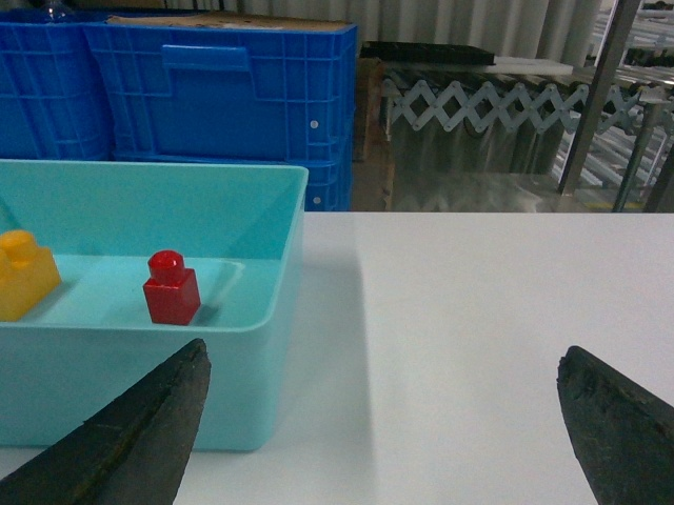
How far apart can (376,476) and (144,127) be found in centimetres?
51.6

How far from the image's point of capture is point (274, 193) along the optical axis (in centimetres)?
36.5

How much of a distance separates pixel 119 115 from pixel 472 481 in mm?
575

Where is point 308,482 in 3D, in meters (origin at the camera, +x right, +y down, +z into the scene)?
(-0.019, 0.122, 0.236)

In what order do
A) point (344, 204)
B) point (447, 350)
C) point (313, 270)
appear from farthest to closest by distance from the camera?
point (344, 204) → point (313, 270) → point (447, 350)

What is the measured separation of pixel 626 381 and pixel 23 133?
0.665m

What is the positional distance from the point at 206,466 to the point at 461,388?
173 mm

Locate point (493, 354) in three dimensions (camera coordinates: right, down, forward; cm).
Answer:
(11.9, 7.1, 32.9)

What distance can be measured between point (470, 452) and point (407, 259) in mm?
228

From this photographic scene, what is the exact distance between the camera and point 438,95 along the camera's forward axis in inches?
48.70

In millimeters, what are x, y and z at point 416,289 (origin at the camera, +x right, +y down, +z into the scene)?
(71, 25, 400)

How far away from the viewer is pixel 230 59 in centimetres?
48.9

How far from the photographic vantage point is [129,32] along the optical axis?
491 mm

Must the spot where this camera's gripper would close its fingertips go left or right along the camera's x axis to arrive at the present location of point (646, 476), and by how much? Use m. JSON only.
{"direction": "right", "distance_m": 0.045}

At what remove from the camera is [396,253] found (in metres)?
0.460

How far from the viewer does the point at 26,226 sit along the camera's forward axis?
0.392 meters

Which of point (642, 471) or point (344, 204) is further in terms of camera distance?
point (344, 204)

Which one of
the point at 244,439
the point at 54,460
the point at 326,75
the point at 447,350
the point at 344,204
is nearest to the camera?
the point at 54,460

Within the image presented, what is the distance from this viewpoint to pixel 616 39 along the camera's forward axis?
0.992 m

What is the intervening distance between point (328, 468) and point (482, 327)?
0.599ft

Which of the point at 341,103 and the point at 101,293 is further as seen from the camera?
the point at 341,103

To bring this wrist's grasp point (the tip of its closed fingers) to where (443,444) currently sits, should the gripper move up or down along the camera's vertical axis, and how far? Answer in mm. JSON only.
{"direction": "down", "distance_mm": 89}

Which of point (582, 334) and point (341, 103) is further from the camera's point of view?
point (341, 103)

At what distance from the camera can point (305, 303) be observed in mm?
374

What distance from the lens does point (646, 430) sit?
7.4cm

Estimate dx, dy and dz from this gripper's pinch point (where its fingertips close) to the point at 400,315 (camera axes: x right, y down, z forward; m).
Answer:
(0.042, 0.022, 0.265)

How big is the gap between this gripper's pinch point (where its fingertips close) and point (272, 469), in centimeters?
17.6
